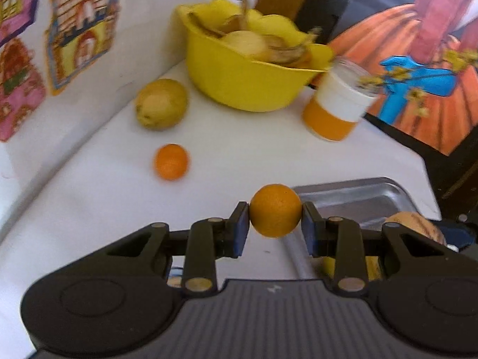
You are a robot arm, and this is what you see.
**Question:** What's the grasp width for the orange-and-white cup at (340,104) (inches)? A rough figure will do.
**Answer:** 3 in

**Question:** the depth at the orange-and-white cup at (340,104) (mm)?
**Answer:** 331 mm

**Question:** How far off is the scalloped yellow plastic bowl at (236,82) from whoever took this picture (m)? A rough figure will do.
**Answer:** 0.28 m

